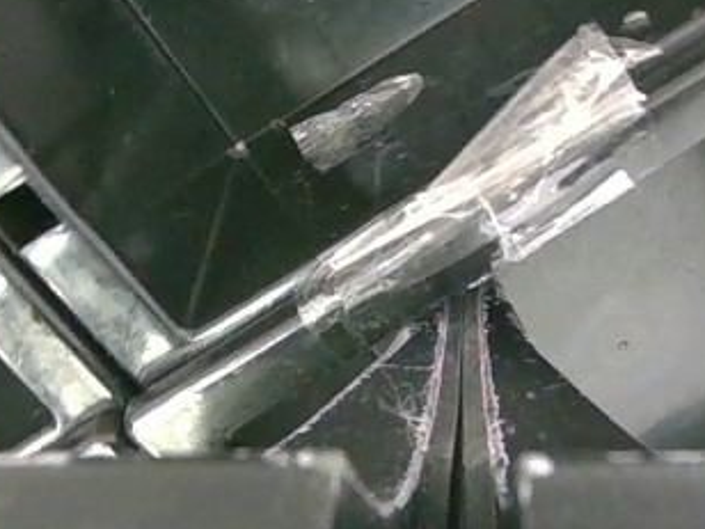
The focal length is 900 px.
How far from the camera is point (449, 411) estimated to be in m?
0.09

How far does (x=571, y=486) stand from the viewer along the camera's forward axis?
33mm

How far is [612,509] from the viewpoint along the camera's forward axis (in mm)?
33

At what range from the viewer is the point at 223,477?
0.117ft

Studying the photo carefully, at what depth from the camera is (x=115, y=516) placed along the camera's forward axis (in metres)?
0.04

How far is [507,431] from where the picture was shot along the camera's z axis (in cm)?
8.4

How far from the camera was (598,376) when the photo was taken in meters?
0.22

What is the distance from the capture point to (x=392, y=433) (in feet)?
0.28

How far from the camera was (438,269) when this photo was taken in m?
0.12
